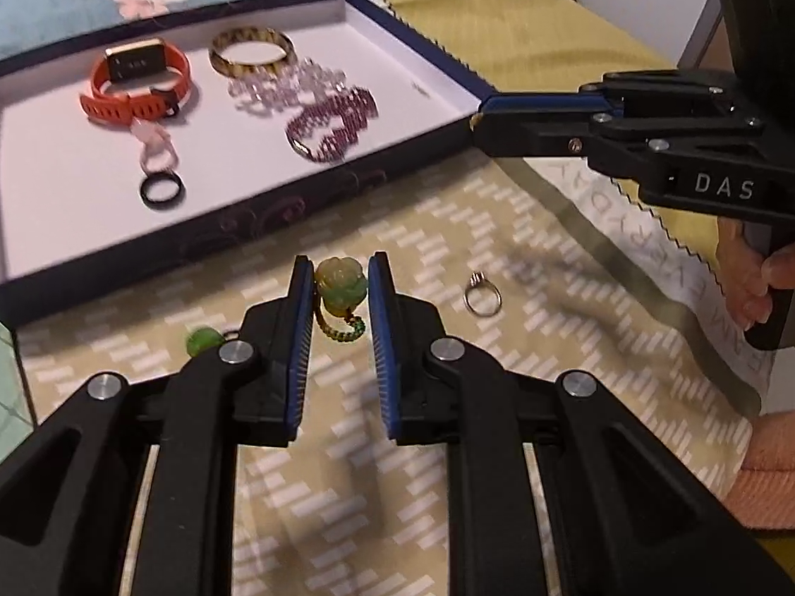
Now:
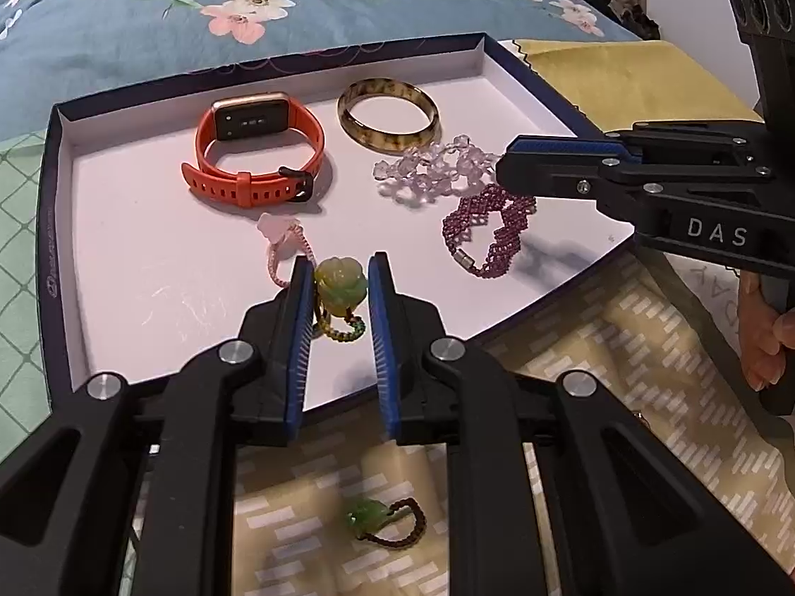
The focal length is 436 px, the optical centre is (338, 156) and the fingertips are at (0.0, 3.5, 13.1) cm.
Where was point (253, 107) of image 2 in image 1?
[137, 52]
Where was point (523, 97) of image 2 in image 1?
[381, 36]
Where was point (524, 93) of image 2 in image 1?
[382, 32]
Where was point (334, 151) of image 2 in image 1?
[201, 81]
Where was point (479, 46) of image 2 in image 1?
out of view
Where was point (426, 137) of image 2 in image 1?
[279, 66]
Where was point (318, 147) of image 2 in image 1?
[185, 75]
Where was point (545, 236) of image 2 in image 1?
[384, 134]
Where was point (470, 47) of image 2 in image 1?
out of view
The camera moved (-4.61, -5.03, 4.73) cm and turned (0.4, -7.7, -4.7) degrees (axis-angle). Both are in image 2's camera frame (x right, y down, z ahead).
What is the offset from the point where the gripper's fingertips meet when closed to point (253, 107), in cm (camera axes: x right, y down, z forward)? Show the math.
Match in image 1: (137, 52)
Lens distortion: too large to triangulate
Estimated depth ≈ 22.7 cm
Right of the camera = (x - centre x) * depth / focal length = (253 - 338) * 22.7 / 436 = -4.4 cm
Down from the camera = (y - centre y) * depth / focal length = (107 - 156) * 22.7 / 436 = -2.6 cm
Offset = (right, down, depth) - fingertips = (-4.4, -2.6, 22.7) - (0.0, 3.5, 13.1) = (-4.4, -6.1, 9.6) cm
Between the fingers? no
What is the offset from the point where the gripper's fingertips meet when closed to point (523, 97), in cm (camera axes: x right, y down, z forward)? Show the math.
Match in image 1: (381, 36)
Lens distortion: too large to triangulate
Estimated depth ≈ 28.9 cm
Right of the camera ≈ 13.2 cm
Down from the camera ≈ -4.2 cm
Offset = (right, down, depth) - fingertips = (13.2, -4.2, 28.9) - (0.0, 3.5, 13.1) = (13.2, -7.7, 15.8) cm
Between the fingers? no
